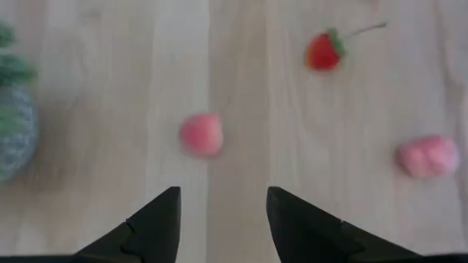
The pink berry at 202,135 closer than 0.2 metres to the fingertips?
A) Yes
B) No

A

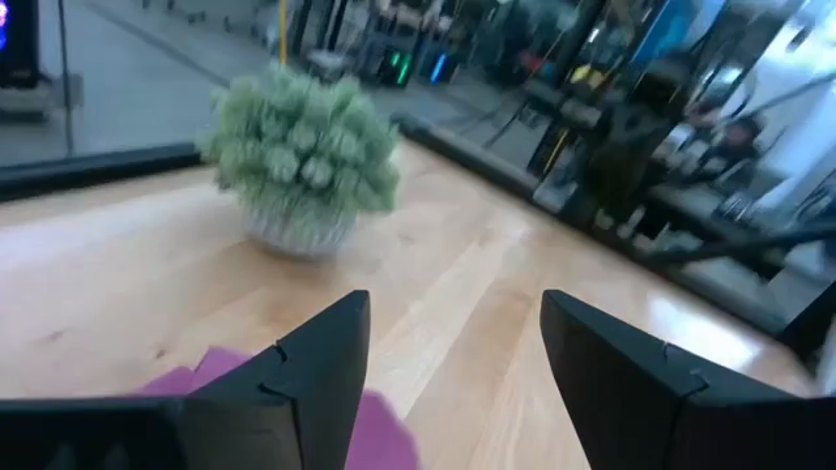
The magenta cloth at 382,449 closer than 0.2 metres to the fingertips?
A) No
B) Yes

B

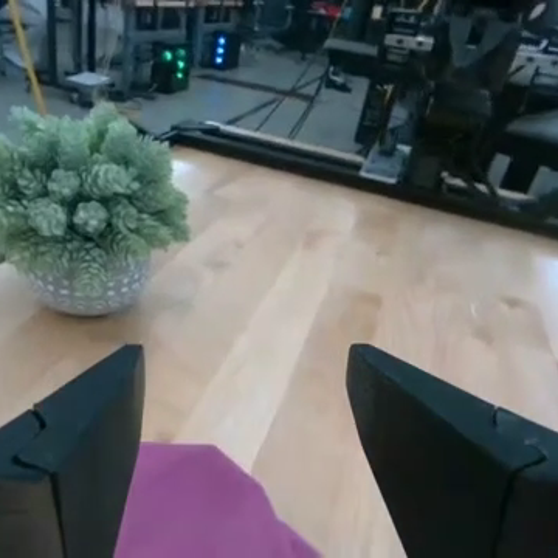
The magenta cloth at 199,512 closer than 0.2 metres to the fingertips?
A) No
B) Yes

B

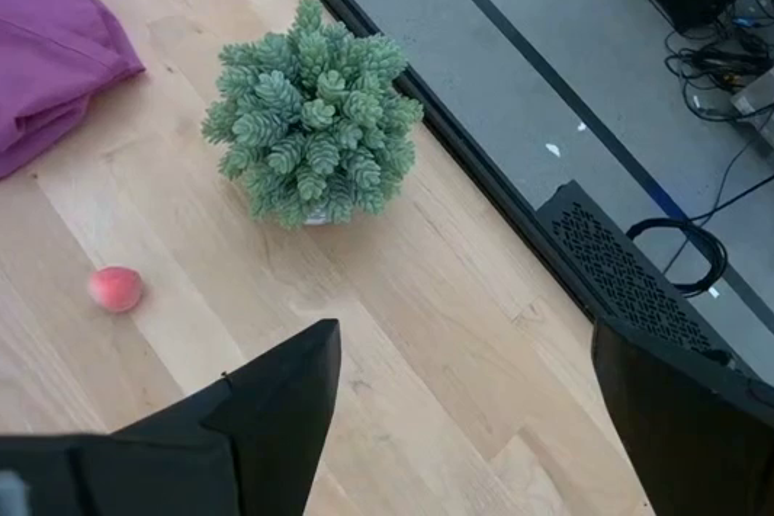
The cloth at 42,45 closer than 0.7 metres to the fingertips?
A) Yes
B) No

A

